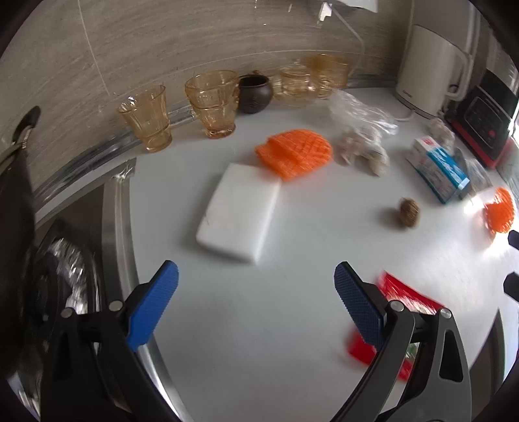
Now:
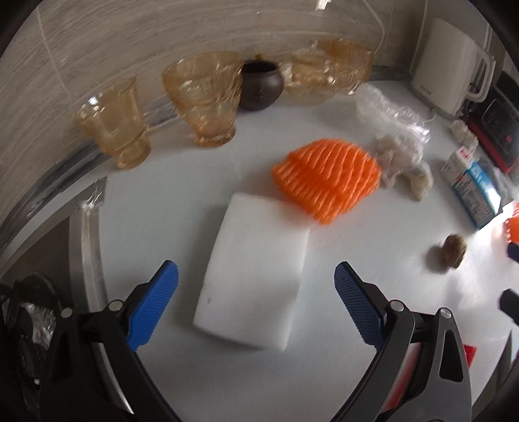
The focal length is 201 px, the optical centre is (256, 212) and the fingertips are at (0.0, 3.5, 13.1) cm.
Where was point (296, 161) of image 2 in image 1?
[271, 142]
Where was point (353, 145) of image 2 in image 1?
[315, 133]
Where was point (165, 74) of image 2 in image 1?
[186, 86]
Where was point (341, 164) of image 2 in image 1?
[301, 143]
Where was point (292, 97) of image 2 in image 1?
[280, 103]
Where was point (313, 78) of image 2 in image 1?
[296, 88]
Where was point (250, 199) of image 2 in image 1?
[240, 166]
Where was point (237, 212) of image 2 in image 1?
[231, 174]
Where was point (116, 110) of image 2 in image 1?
[149, 108]
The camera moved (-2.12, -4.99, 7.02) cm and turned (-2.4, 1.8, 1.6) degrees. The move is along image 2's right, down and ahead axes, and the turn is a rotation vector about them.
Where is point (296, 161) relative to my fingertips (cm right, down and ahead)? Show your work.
Match in image 1: (271, 142)
Lens distortion: small
Corrected for the turn = (271, 142) rotated by (2.4, -1.8, -1.6) degrees = (263, 132)
Parallax in x = 263 − 296 = -33 px
Pixels from centre = 263 − 256 = 7 px
Depth = (focal length × move right − pixels from centre × move ahead) ÷ parallax = (201 × (-2.12) − 7 × 7.02) ÷ (-33) = (-426.12 − 49.14) ÷ (-33) = -475.26 ÷ (-33) = 14.4 cm
Right of the camera ≈ 3.0 cm
Down from the camera ≈ -3.8 cm
From the fingertips = (right, down, depth) − fingertips = (3.0, -3.8, 14.4) − (0.0, 3.5, 13.1) = (3.0, -7.3, 1.3) cm
If I closed now, would that point be between the fingertips? no
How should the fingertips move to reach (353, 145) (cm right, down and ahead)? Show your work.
Match in image 1: (315, 133)
Lens distortion: too large to triangulate
Estimated depth ≈ 14.1 cm
Right of the camera ≈ 7.8 cm
Down from the camera ≈ -5.3 cm
From the fingertips = (right, down, depth) − fingertips = (7.8, -5.3, 14.1) − (0.0, 3.5, 13.1) = (7.8, -8.8, 1.0) cm
If I closed now, would that point be between the fingertips? no
